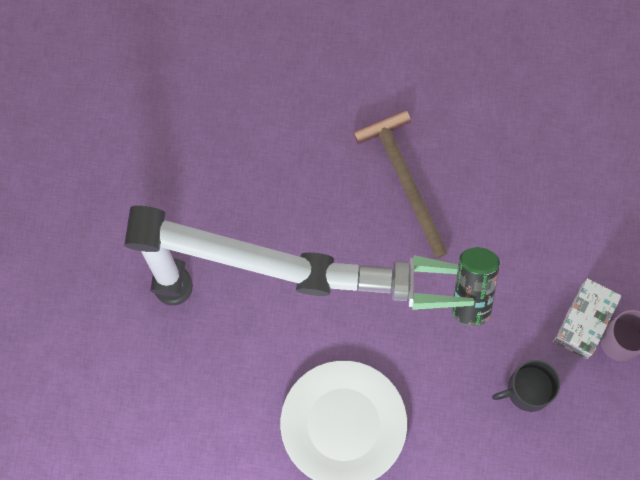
- please estimate depth for the mug seen at [532, 386]
Measure in cm.
- 272 centimeters from the camera.
- What distance is the hammer seen at [403, 173] from the camera at, in cm?
- The hammer seen at [403, 173] sits about 279 centimeters away.
- What is the direct line distance between the plate seen at [343, 422] and the mug seen at [532, 386], in cm?
- Around 36 centimeters, point to point.
- Work out how far the box seen at [587, 319] is from the camera's viewpoint. Measure in cm.
- Depth: 267 centimeters.
- Next, the distance between pixel [339, 465] and pixel [570, 106]. Measure in cm.
- About 82 centimeters.
- Report the depth value at the plate seen at [343, 422]. Measure in cm.
- Around 271 centimeters.
